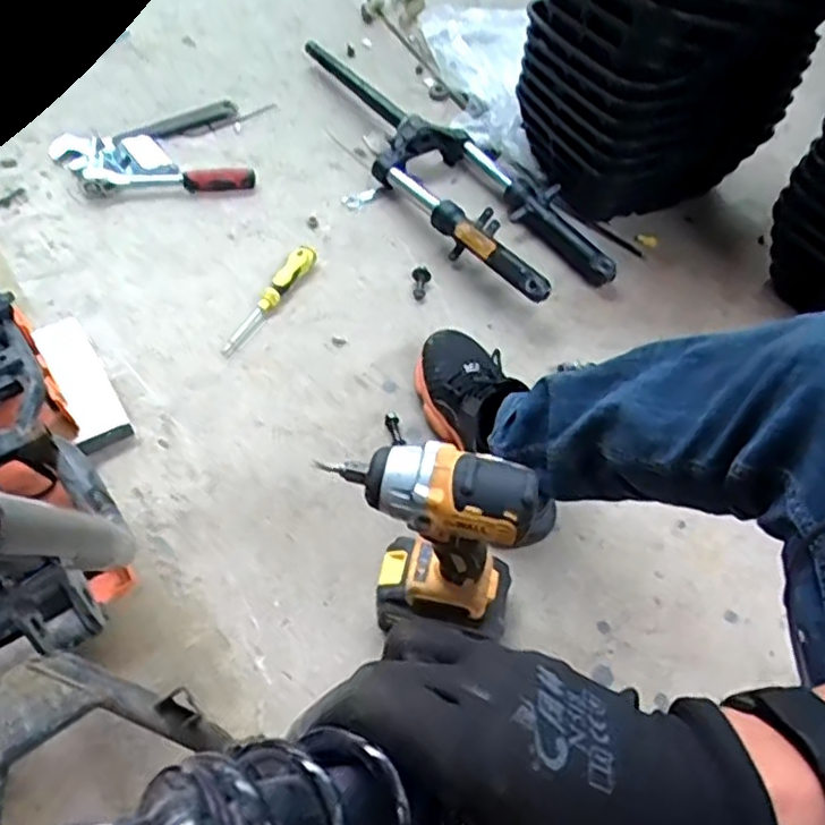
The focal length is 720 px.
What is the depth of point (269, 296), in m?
0.932
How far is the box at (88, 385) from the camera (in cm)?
84.5
